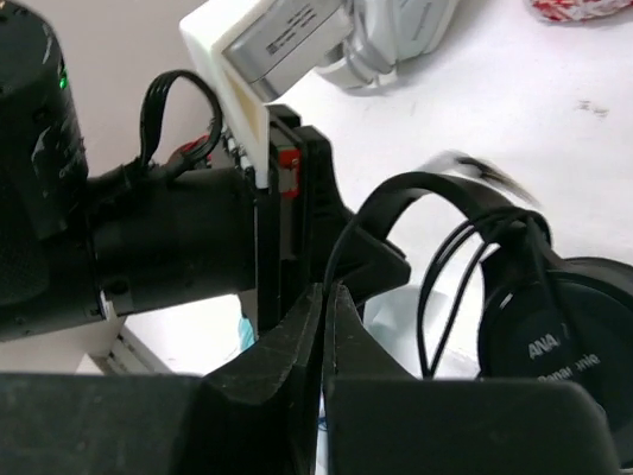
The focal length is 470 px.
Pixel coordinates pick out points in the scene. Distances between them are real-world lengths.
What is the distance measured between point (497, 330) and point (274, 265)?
89mm

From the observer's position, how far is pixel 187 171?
0.637 feet

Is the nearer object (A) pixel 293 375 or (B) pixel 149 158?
(A) pixel 293 375

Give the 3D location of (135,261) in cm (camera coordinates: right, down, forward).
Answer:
(-6.7, 0.9, 17.7)

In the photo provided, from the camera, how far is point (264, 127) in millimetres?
161

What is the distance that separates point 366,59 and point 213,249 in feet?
1.16

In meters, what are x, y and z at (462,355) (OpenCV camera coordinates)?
(0.111, 0.090, 0.348)

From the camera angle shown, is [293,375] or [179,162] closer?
[293,375]

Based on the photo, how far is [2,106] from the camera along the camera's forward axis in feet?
0.37

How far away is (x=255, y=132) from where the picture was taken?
0.526 feet

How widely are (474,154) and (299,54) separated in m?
0.29

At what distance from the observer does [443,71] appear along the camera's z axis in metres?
0.47

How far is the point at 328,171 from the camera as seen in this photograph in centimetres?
18.9

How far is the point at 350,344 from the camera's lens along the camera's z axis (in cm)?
9.4

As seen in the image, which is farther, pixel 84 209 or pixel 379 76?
pixel 379 76

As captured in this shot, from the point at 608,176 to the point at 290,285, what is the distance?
0.26 m

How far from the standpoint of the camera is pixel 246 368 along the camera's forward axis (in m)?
0.08

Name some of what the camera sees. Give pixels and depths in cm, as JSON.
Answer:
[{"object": "black headphones", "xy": [549, 347], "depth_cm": 14.4}, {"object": "earcup", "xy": [631, 324], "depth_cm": 12.7}]
